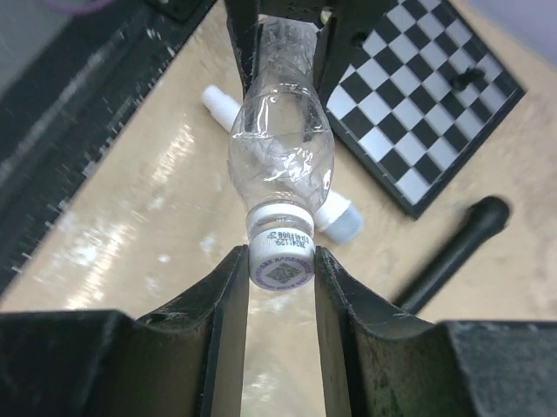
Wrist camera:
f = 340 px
Seen from the wrist camera, the white microphone is offset from the fingertips by 5.9 centimeters to the right.
The forward offset of the bottle at (281,145) from the gripper's fingertips along the gripper's axis is 5.1 centimeters.
Right now, the round white cap at (281,251) is 1.2 centimeters from the gripper tips.
Projected onto the approach axis, the distance from the fingertips to the white microphone comes to 14.9 centimeters.
